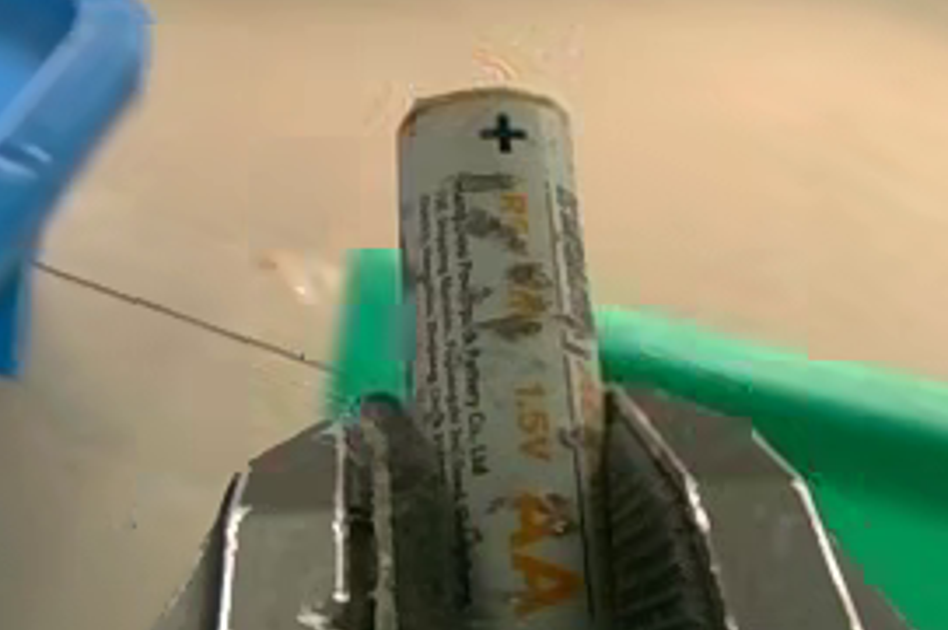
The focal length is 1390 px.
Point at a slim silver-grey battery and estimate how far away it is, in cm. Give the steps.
Location: (505, 355)
Edge pixels: (414, 413), (599, 402)
Size in the image = sqrt((599 - 414)**2 + (413 - 402)**2) = 185 px
True size ~ 1.3 cm
Depth = focal length * true size / size in the image = 1390 * 1.3 / 185 = 9.8 cm
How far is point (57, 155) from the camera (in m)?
0.19
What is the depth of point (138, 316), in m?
0.25
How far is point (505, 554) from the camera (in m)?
0.09
